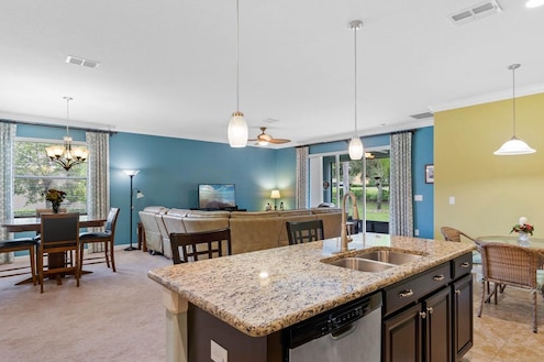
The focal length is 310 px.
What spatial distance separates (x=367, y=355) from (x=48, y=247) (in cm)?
434

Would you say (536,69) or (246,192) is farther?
(246,192)

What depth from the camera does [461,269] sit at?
7.03 ft

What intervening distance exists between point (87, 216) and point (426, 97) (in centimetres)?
676

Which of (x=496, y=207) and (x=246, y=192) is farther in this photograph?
(x=246, y=192)

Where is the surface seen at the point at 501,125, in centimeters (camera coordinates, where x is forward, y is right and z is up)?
(440, 338, 80)

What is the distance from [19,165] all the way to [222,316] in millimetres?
6896

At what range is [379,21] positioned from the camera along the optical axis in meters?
2.64

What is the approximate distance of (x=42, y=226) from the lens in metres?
4.01

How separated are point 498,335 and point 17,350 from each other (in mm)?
4177

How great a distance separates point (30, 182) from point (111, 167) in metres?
1.43

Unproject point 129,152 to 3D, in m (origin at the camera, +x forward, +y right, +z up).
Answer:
(7.36, -3.27, 0.64)

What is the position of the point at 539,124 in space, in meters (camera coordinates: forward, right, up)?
(4.08, 3.66, 0.76)

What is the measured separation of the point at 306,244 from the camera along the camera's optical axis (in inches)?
97.8

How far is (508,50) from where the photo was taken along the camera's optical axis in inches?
123

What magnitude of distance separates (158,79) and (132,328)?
2.95m

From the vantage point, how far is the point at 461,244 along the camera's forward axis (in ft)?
7.80

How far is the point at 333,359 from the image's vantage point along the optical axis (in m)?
1.22

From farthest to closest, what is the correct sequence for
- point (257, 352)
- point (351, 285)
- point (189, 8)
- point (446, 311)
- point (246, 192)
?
1. point (246, 192)
2. point (189, 8)
3. point (446, 311)
4. point (351, 285)
5. point (257, 352)

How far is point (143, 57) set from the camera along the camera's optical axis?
346 centimetres

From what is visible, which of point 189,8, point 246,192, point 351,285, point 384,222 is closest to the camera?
point 351,285

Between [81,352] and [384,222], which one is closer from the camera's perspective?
[81,352]

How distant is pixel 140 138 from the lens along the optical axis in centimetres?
754
